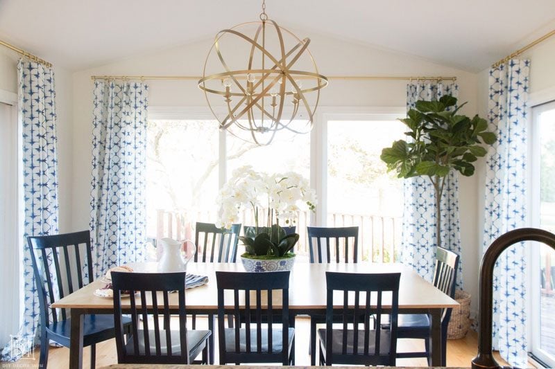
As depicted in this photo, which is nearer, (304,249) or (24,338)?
(24,338)

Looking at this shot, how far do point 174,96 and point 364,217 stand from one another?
7.56 feet

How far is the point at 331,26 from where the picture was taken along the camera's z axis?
13.4 ft

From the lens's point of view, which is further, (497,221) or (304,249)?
(304,249)

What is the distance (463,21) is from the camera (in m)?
3.27

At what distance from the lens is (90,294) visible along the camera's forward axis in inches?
96.4

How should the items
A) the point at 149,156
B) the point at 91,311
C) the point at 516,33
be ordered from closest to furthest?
1. the point at 91,311
2. the point at 516,33
3. the point at 149,156

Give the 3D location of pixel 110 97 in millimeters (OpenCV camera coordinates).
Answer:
(-1628, -846, 4305)

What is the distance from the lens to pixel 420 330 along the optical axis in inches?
107

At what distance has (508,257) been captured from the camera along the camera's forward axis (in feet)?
11.2

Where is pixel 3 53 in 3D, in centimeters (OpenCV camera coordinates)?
(-213, -102, 343)

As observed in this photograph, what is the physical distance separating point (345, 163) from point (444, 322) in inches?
84.7

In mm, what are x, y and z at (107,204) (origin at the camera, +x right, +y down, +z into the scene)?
(-1642, 194, 4254)

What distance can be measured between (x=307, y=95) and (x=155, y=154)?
66.4 inches

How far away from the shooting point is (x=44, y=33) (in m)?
3.44

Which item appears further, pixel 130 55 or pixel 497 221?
pixel 130 55

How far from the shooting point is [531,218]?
348cm

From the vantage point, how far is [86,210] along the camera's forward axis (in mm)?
4457

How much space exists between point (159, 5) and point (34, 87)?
1.22 meters

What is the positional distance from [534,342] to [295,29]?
138 inches

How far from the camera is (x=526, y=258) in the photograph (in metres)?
3.45

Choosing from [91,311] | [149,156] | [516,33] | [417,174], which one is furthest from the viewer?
[149,156]

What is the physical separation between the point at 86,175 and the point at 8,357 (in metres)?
1.78
